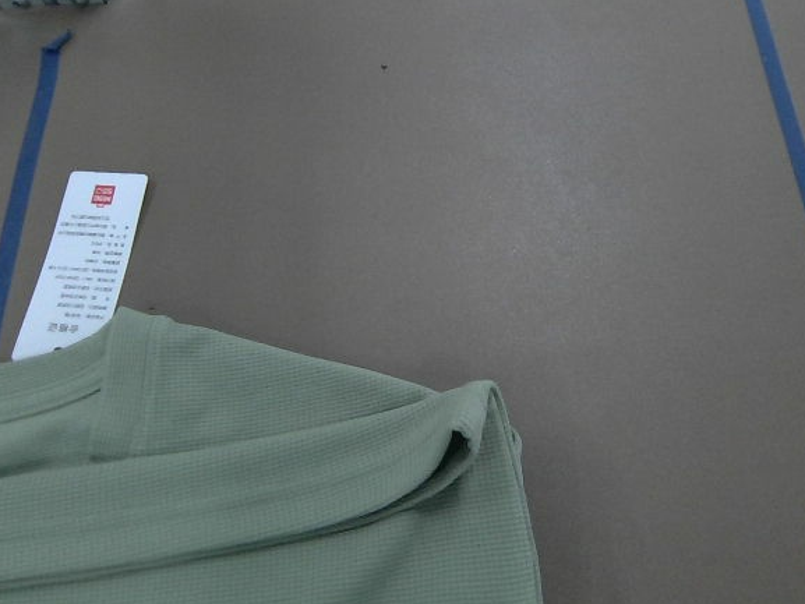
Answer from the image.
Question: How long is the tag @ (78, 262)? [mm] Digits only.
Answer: 92

